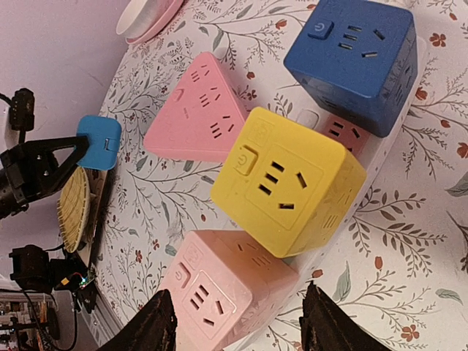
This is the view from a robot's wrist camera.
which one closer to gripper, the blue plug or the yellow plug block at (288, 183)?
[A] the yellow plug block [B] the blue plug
A
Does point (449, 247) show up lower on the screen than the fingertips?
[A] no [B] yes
A
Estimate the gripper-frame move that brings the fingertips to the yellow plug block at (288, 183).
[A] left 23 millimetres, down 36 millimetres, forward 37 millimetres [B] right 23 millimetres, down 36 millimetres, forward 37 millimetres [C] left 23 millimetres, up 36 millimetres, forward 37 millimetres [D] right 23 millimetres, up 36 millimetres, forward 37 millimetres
D
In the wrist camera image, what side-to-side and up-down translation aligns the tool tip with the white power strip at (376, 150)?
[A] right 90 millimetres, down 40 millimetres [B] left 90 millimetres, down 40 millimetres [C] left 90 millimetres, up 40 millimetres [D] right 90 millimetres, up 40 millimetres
D
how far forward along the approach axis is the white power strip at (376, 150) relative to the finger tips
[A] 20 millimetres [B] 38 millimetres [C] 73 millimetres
C
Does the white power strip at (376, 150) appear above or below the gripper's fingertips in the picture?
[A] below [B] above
B
